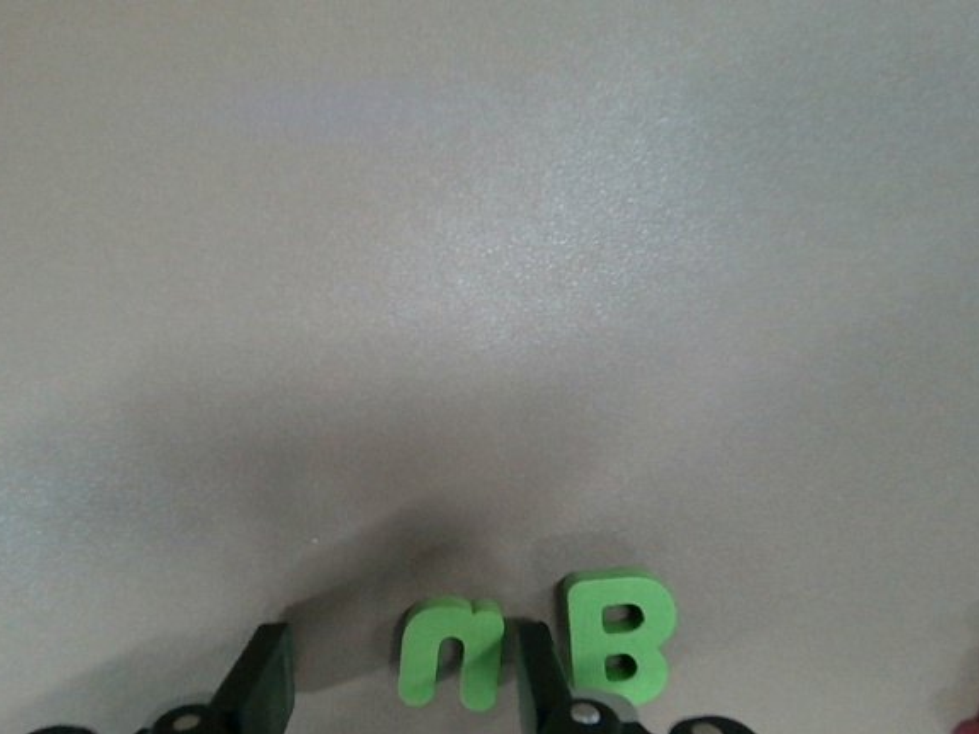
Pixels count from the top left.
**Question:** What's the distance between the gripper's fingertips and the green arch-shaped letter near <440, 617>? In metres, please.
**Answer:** Around 0.021 m.

